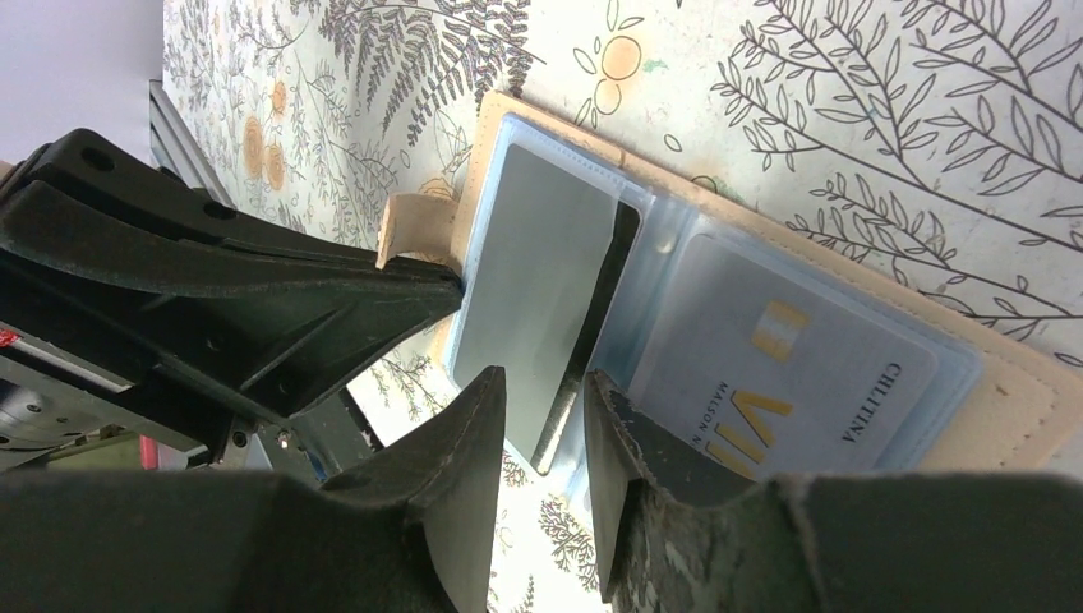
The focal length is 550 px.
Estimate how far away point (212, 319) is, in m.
0.176
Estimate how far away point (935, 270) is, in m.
0.099
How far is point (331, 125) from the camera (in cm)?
26.8
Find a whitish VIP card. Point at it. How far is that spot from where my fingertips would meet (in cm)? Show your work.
Where the fingertips would meet: pixel (543, 380), depth ~ 14.9 cm
Whitish VIP card: pixel (783, 377), depth ~ 11.6 cm
Forward = object depth - fingertip depth = 11.6 - 14.9 = -3.3 cm
Right of the fingertips ~ 5.1 cm
Down from the fingertips ~ -0.5 cm
Total distance = sqrt(forward**2 + right**2 + down**2) = sqrt((-3.3)**2 + 5.1**2 + (-0.5)**2) = 6.1 cm
